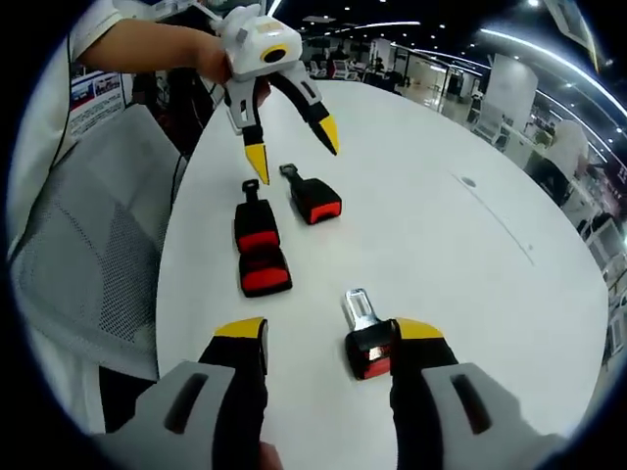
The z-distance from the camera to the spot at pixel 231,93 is 17.7 cm.
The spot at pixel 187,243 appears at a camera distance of 25.0 cm.
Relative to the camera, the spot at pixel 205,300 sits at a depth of 19.8 cm.
